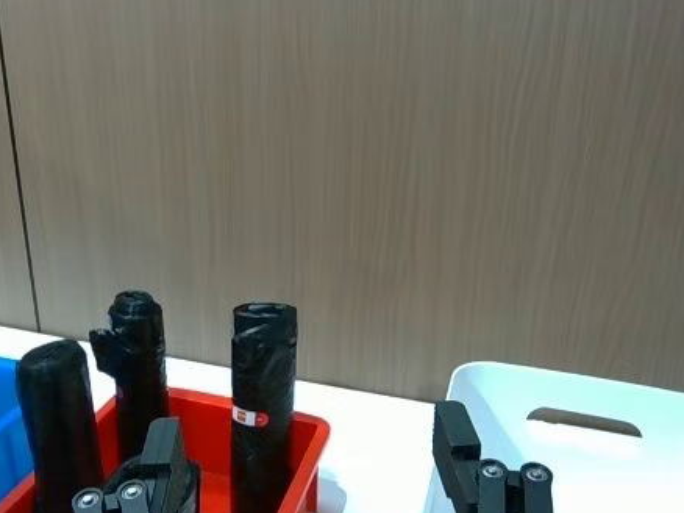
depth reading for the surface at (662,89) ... 48.2 cm
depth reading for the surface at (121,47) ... 57.7 cm
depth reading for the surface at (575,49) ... 48.6 cm
